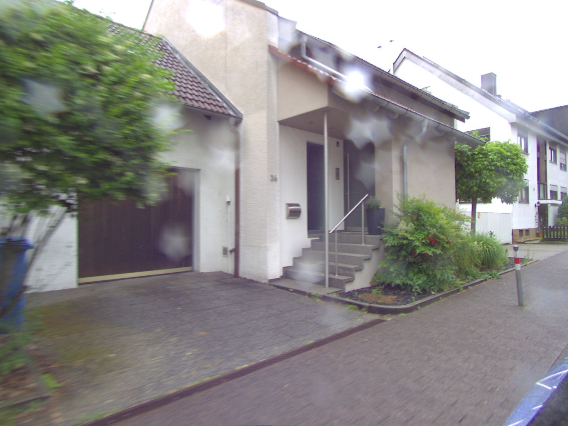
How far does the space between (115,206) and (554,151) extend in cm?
2817

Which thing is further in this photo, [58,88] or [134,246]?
[134,246]

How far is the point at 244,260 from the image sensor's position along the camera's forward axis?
7.67 meters

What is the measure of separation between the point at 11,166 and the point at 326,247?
252 inches

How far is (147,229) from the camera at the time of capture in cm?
736

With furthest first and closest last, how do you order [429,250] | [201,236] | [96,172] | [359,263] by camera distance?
[201,236], [359,263], [429,250], [96,172]

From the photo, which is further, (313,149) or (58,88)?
(313,149)

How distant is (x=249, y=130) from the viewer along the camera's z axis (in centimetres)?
757

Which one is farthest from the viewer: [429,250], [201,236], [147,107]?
[201,236]

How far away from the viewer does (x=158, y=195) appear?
755 centimetres

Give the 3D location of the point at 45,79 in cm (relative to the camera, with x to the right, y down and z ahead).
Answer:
(-164, -88, 233)

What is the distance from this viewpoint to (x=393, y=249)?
6.95 meters

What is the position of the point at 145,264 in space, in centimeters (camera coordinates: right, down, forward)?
(-293, 105, 731)

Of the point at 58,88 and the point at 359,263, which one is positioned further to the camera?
the point at 359,263

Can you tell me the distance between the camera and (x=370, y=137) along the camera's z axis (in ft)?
28.2

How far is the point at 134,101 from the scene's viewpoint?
298cm

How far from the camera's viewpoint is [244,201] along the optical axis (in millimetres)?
7660

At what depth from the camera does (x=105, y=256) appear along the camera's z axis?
22.1ft

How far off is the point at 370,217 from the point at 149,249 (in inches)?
188

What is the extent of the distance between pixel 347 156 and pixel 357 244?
2.63 m

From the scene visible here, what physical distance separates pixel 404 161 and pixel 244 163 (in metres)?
3.60

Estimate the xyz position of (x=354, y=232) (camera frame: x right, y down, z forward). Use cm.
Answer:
(159, 43, 811)

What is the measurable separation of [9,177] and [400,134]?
7.53m
